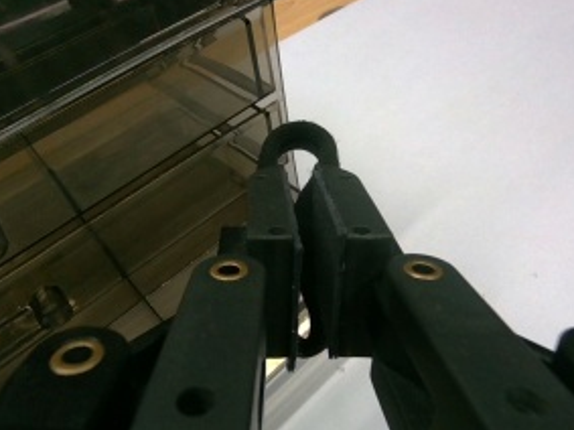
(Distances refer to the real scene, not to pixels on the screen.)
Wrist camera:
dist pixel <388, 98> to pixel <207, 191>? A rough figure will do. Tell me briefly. The estimated distance from pixel <207, 191> to pixel <388, 98> is 0.15 metres.
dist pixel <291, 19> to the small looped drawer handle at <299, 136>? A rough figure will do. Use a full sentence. The estimated distance from the small looped drawer handle at <299, 136> to pixel <291, 19> is 0.31 metres.
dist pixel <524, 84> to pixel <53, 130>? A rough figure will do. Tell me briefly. The estimated distance from pixel <53, 130> to pixel <524, 84> is 0.25 metres.
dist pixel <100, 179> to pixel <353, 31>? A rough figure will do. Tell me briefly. The estimated distance from pixel <353, 31> to pixel <100, 179> is 0.26 metres.
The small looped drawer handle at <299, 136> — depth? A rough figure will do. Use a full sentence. Measured from the camera, the small looped drawer handle at <299, 136> is 0.11 metres away.
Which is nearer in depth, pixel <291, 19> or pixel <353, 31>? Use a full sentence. Of pixel <291, 19> and pixel <353, 31>, the camera is closer to pixel <353, 31>.
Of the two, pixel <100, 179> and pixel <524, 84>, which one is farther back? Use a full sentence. Of pixel <100, 179> and pixel <524, 84>, the more remote from the camera is pixel <524, 84>.
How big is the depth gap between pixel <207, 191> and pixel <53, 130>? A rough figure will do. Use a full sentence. The distance from the camera to pixel <207, 191> exceeds that to pixel <53, 130> by 0.05 metres.
